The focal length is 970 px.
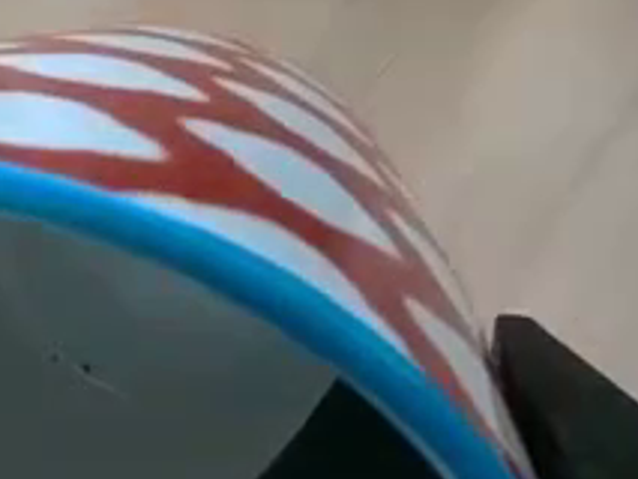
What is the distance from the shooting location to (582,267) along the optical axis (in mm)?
222

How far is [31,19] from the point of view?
22.1 centimetres

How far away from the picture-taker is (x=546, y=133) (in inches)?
8.57

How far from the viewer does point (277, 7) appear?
217mm

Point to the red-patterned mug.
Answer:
(19, 366)

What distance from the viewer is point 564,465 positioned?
71 millimetres

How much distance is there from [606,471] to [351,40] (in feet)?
0.528

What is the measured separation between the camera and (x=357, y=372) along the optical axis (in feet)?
0.207

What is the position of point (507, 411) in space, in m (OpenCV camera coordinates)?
(0.016, 0.015, 0.083)

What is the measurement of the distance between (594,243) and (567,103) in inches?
1.30

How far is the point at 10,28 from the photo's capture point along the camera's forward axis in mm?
222

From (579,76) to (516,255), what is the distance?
0.143 feet

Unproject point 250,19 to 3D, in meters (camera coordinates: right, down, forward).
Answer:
(-0.015, -0.050, 0.218)

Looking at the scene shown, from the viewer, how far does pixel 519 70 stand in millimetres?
216

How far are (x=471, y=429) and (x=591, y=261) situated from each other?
166 mm
